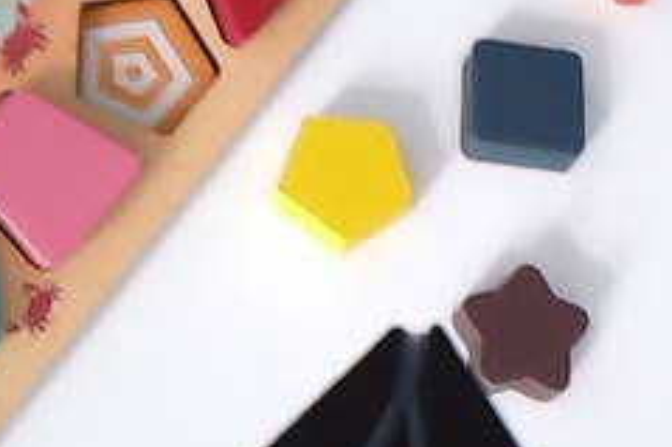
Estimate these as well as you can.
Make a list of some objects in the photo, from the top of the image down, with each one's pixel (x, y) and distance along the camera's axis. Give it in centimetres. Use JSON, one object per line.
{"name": "dark blue square block", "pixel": [524, 105], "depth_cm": 41.3}
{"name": "yellow pentagon block", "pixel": [344, 181], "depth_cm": 38.6}
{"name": "brown star block", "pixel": [521, 335], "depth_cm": 38.4}

